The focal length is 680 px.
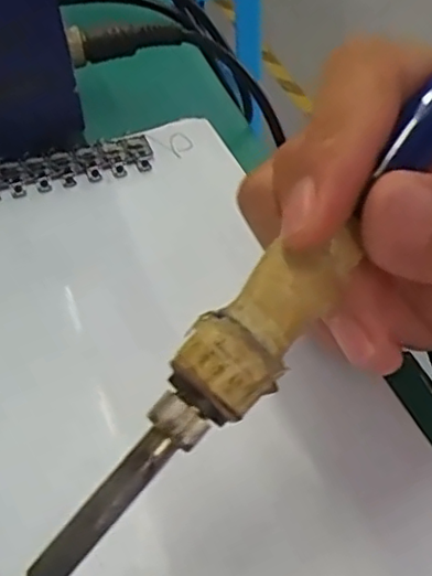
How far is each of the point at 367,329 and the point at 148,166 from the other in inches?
6.16

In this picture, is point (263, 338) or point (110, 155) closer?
point (263, 338)

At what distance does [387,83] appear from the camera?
0.522ft

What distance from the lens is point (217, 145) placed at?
308mm

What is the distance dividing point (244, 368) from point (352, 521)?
0.077 metres

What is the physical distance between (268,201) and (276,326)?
49 mm

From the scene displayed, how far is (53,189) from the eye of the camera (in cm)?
28.7

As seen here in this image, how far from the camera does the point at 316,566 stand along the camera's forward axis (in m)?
0.190

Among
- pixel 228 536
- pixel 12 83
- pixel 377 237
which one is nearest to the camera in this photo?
pixel 377 237

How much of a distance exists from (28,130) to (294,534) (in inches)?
7.69

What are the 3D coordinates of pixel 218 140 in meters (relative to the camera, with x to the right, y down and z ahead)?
(0.001, -0.067, 0.311)

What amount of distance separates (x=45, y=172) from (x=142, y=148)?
44mm

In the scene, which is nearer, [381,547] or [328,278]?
[328,278]

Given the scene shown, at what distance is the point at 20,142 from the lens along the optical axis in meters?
0.292

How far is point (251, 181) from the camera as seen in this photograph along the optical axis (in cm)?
19.3

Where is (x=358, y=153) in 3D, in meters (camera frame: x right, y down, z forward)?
(0.031, -0.029, 0.152)

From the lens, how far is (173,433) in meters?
0.148

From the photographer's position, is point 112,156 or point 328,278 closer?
point 328,278

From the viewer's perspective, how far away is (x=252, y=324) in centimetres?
15.1

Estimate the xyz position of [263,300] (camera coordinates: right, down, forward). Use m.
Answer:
(0.011, 0.003, 0.153)

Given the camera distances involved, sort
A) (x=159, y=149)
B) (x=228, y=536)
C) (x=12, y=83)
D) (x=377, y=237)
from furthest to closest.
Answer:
(x=159, y=149)
(x=12, y=83)
(x=228, y=536)
(x=377, y=237)

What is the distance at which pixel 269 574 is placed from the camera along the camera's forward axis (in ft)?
0.616
